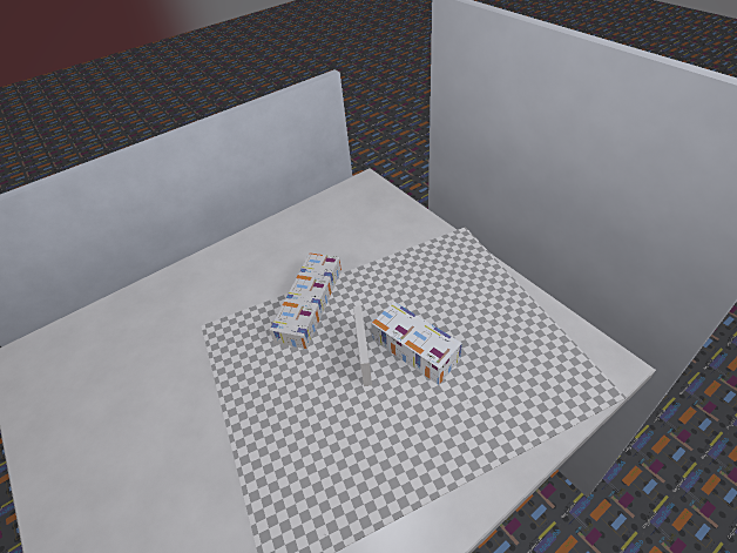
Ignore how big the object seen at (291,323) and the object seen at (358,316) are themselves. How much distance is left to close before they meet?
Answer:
67 mm.
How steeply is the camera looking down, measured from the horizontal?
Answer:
47 deg.
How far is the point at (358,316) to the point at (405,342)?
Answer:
80 mm.
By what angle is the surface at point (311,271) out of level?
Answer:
0 deg.
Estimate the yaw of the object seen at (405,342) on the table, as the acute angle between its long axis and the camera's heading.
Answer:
44 deg.
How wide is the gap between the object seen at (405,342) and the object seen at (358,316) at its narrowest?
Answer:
11 mm.
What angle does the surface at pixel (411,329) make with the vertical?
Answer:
90 deg.
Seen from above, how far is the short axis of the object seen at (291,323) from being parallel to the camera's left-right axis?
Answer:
20 deg.
